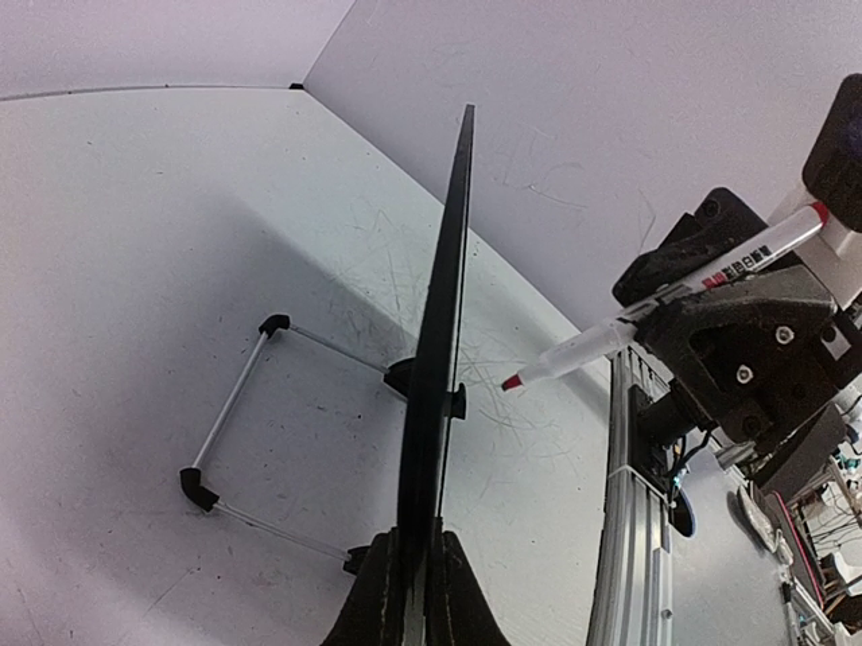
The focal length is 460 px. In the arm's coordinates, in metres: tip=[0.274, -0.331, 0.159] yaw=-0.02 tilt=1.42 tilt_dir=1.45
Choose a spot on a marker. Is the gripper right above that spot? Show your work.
Marker: pixel (779, 238)
Going straight down, the gripper lands at: (239, 642)
Offset right in the picture ~ 0.069 m
Offset up in the picture ~ 0.062 m
Picture right, in the arm's axes = (cos(yaw), sin(yaw)) = (cos(-0.02), sin(-0.02)) = (1.000, -0.020)
Picture up, in the arm's axes = (-sin(yaw), cos(yaw)) = (0.020, 1.000)
Move = offset right * picture right + offset up * picture up = 0.069 * (1.000, -0.020) + 0.062 * (0.020, 1.000) = (0.070, 0.061) m
Goal = tip + move = (0.274, -0.331) + (0.070, 0.061) = (0.344, -0.270) m
Length of the move = sqrt(0.070**2 + 0.061**2) = 0.093 m
Lined up (within 0.02 m)? 0.093 >= 0.02, so no
